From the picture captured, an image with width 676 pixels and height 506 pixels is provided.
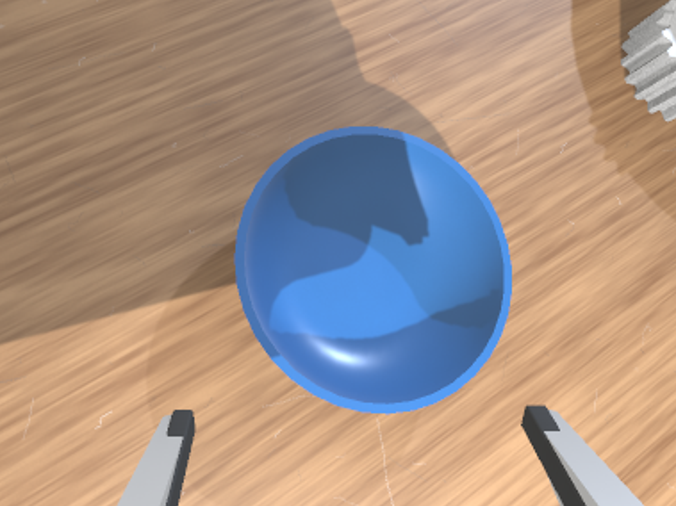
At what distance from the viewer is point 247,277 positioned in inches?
6.38

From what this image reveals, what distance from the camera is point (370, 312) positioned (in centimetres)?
19.0

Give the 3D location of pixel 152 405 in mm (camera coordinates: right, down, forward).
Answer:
(-61, 50, 165)

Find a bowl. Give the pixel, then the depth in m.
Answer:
[373,269], 0.194 m

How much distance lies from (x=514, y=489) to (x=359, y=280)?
0.095 m

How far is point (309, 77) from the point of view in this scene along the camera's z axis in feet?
0.682

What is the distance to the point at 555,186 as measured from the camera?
0.230m

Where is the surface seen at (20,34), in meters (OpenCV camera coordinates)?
(-0.112, -0.077, 0.179)

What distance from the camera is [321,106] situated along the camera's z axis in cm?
20.7

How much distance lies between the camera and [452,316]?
19.3cm

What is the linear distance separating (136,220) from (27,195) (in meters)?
0.036

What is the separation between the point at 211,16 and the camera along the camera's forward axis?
201 mm

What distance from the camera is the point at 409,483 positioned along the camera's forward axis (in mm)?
184
